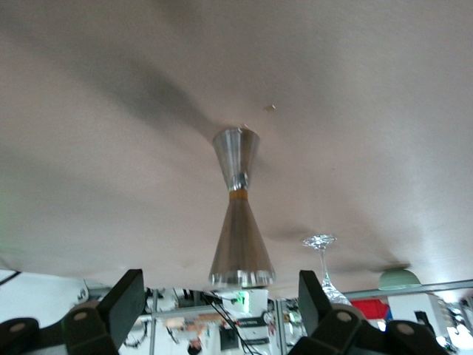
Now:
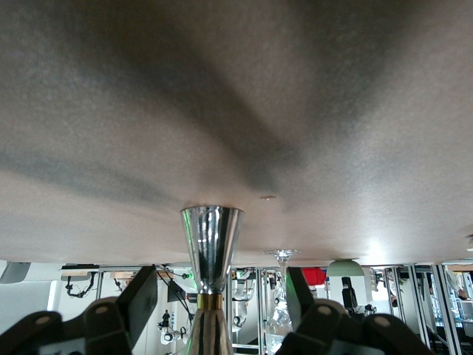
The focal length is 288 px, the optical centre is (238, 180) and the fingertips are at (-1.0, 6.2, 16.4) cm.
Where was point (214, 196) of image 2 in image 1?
[233, 111]
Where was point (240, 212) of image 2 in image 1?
[255, 136]
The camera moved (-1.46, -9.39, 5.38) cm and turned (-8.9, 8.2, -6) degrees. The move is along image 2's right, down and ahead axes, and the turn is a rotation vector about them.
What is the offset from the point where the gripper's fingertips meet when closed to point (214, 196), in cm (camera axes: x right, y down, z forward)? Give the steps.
Match in image 1: (233, 111)
Lens distortion: small
Without the rotation = (233, 111) rotated by (8.9, -8.2, 6) degrees = (200, 58)
Parallax in y = 58 - 196 = -138 px
Pixels from centre = 58 - 180 = -122 px
Depth = (focal length * move down - pixels from centre * move ahead) / parallax = (288 * (-9.39) - (-122) * 5.38) / (-138) = (-2704.32 - (-656.36)) / (-138) = -2047.96 / (-138) = 14.8 cm
Right of the camera = (x - centre x) * depth / focal length = (214 - 238) * 14.8 / 288 = -1.2 cm
Down from the camera = (y - centre y) * depth / focal length = (196 - 180) * 14.8 / 288 = 0.8 cm
From the fingertips = (right, down, depth) - fingertips = (-1.2, 0.8, 14.8) - (-1.0, 6.2, 16.4) = (-0.2, -5.4, -1.6) cm
Is that point where the fingertips would close? no
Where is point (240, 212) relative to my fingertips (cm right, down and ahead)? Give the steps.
Match in image 1: (255, 136)
Lens distortion: small
Without the rotation = (255, 136) rotated by (8.9, -8.2, 6) degrees = (221, 89)
Parallax in y = 89 - 212 = -123 px
Pixels from centre = 89 - 180 = -91 px
Depth = (focal length * move down - pixels from centre * move ahead) / parallax = (288 * (-9.39) - (-91) * 5.38) / (-123) = (-2704.32 - (-489.58)) / (-123) = -2214.74 / (-123) = 18.0 cm
Right of the camera = (x - centre x) * depth / focal length = (240 - 238) * 18.0 / 288 = 0.1 cm
Down from the camera = (y - centre y) * depth / focal length = (212 - 180) * 18.0 / 288 = 2.0 cm
From the fingertips = (right, down, depth) - fingertips = (0.1, 2.0, 18.0) - (-1.0, 6.2, 16.4) = (1.1, -4.2, 1.6) cm
Is that point where the fingertips would close? no
